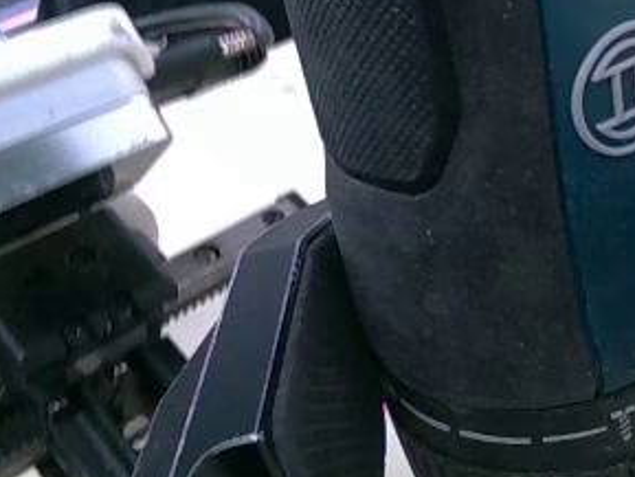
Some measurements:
Input: closest to cam between point (438, 401) and point (198, 264)? Reply in plain English.
Output: Point (438, 401) and point (198, 264) differ in depth, and the closer of them is point (438, 401).
Input: camera to point (550, 339) distance pls
Answer in millimeters. Reply in plain English.
Output: Point (550, 339) is at a depth of 73 millimetres.
Input: How far is point (438, 401) to point (550, 339)? Answer in millimeters. Reply in plain English.
Output: The direct distance between point (438, 401) and point (550, 339) works out to 14 millimetres.
Input: How much farther from the viewer is point (40, 78) than point (510, 84)? Answer in millimeters. Reply in plain English.
Output: Relative to the camera, point (40, 78) is deeper than point (510, 84) by 99 millimetres.
